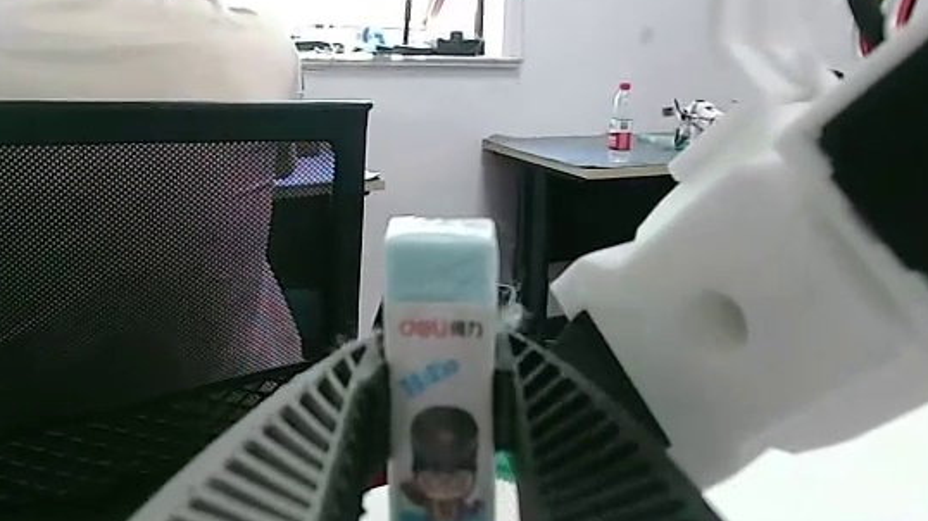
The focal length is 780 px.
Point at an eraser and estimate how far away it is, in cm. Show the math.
Location: (440, 301)
Opposite edges: (392, 412), (492, 412)
Size in pixels = 492 - 392 = 100 px
Real size ~ 1.6 cm
Depth = focal length * real size / size in pixels = 780 * 1.6 / 100 = 12.5 cm
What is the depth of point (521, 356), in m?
0.13
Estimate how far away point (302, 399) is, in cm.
11.3
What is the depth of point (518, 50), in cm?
259.3
